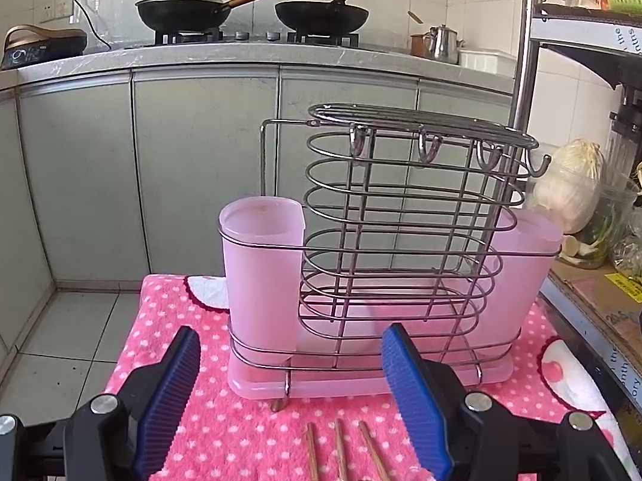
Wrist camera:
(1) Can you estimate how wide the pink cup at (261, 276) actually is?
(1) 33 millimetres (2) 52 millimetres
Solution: (2)
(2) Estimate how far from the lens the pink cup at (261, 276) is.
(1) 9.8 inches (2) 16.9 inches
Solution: (1)
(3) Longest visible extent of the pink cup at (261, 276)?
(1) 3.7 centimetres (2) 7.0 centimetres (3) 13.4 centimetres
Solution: (3)
